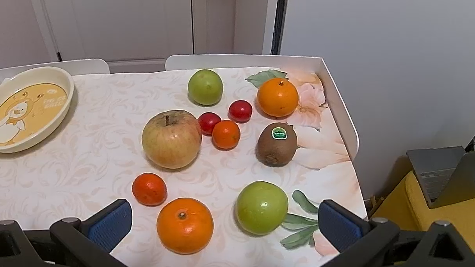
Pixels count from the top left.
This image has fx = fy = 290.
<question>Which is nearer in depth, the laptop or the green apple @ 261,202?</question>
<answer>the green apple</answer>
<question>Could you tell me whether the kiwi would fit into a gap 10cm wide?</question>
<answer>yes</answer>
<question>Determine the physical width of the green apple @ 261,202.</question>
<answer>approximately 5.3cm</answer>
<question>how far away is the kiwi from the camera in this shot</question>
<answer>approximately 34.8cm</answer>
<question>If I'm looking through this camera, how far away is the cream bowl?</question>
<answer>approximately 42.9cm</answer>
